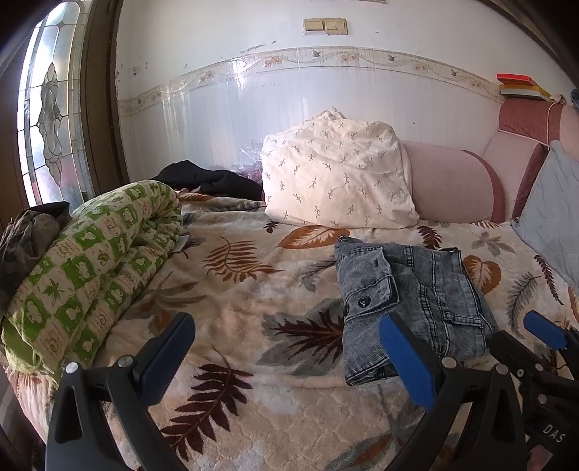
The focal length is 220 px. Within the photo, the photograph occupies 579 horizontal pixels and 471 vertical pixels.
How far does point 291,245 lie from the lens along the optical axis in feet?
1.501

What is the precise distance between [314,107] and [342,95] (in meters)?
0.123

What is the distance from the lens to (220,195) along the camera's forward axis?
59.8 centimetres

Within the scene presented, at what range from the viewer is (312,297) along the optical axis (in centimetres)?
32.1

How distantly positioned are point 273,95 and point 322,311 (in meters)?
0.818

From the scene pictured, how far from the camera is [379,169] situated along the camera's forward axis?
0.497m

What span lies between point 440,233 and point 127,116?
142.9cm

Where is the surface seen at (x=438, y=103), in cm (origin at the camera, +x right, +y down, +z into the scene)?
(62.3, -59.5, 59.7)

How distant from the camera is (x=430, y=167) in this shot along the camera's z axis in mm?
523

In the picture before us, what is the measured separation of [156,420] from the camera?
146 mm

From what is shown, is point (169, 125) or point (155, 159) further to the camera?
point (155, 159)

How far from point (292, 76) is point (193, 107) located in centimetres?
45.7

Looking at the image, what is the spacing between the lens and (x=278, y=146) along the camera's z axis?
56.0 centimetres

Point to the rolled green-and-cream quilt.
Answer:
(91,261)

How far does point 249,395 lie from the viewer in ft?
0.624

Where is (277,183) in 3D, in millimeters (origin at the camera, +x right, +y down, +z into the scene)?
(-21, -163, 533)

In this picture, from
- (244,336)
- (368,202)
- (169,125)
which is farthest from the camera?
(169,125)

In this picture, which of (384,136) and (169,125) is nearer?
(384,136)
